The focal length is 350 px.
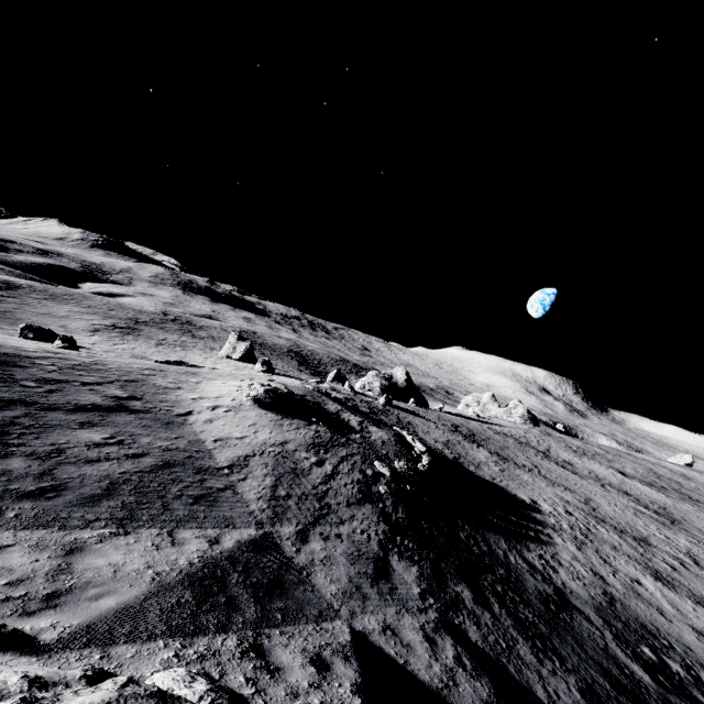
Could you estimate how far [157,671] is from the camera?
443cm

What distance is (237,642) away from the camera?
5.73 m

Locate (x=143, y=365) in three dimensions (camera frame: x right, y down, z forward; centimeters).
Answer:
(-1473, 97, 2488)

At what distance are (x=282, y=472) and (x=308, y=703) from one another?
35.0 ft

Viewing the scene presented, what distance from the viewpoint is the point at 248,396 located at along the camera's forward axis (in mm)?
21438

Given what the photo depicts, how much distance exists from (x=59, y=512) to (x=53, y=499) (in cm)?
47

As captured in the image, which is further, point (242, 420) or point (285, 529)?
point (242, 420)

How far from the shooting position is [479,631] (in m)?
10.3

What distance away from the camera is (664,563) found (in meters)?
23.8

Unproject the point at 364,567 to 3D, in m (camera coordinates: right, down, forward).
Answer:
(0.40, 6.77, 11.08)

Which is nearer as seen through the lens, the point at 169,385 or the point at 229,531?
the point at 229,531

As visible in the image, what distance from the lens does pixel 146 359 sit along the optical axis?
3616 centimetres

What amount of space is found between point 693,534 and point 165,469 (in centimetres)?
4732

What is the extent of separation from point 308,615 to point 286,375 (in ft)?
149

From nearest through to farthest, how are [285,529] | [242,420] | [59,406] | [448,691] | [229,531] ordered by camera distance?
[448,691], [229,531], [285,529], [59,406], [242,420]

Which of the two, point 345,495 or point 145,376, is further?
point 145,376

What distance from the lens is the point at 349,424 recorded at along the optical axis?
2484cm

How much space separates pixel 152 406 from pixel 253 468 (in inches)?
245

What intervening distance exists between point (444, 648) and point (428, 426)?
3389 cm

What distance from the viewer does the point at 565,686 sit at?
9336 mm

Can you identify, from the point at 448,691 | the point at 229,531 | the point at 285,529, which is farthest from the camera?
the point at 285,529

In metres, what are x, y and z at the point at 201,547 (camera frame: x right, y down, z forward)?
(-3.55, 4.61, 8.31)

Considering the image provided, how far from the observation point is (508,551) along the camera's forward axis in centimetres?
1761
